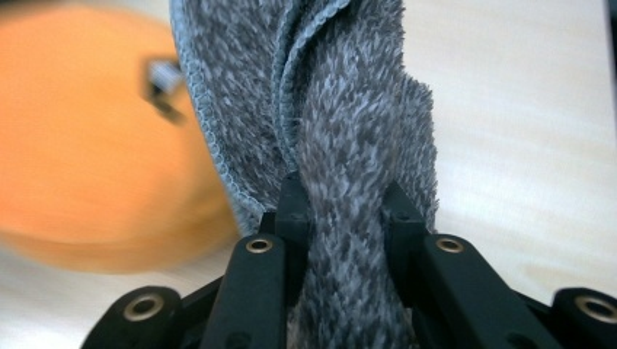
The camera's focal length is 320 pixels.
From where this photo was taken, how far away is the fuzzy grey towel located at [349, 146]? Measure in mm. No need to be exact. Approx. 82mm
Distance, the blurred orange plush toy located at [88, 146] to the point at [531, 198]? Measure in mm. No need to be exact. Approx. 288mm
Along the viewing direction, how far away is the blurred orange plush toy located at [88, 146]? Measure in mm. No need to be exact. Approx. 211mm
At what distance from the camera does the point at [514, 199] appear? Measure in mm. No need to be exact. Approx. 193mm
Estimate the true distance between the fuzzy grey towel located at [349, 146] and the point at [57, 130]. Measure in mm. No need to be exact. Approx. 231mm
